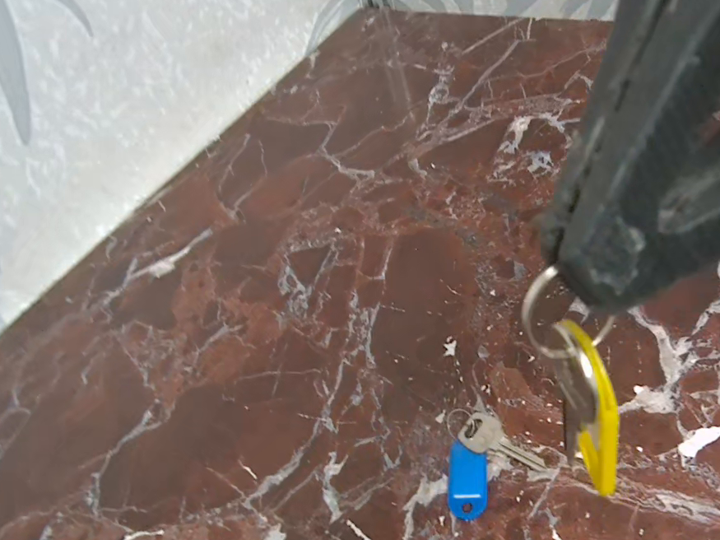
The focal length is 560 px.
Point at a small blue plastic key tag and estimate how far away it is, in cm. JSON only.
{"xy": [471, 466], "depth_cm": 31.5}
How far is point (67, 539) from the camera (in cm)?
35.4
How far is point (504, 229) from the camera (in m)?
0.426
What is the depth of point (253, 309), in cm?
43.8
